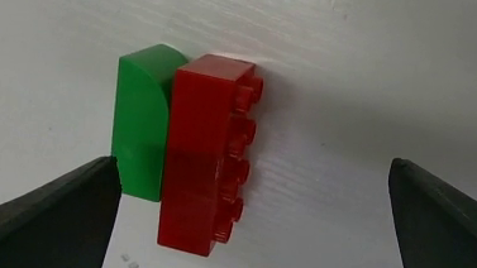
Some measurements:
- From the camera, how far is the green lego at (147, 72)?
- Its depth is about 15.6 centimetres.
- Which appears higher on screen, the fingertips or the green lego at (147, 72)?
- The green lego at (147, 72) is higher in the image.
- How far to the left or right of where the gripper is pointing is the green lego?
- It comes to 3.3 centimetres left.
